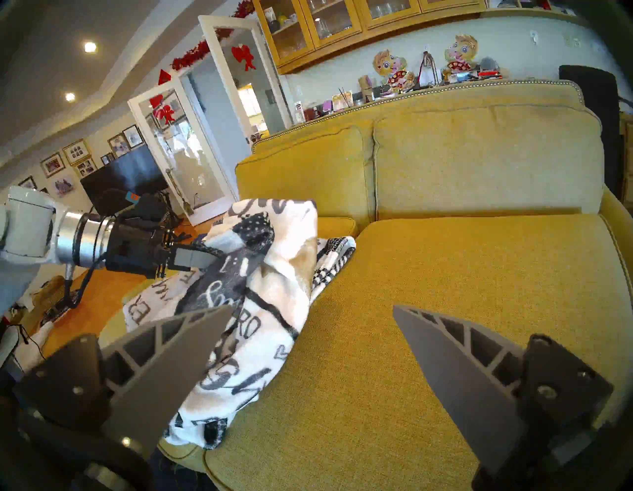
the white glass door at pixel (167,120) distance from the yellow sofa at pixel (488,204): 3.97 m
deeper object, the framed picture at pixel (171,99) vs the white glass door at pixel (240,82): the framed picture
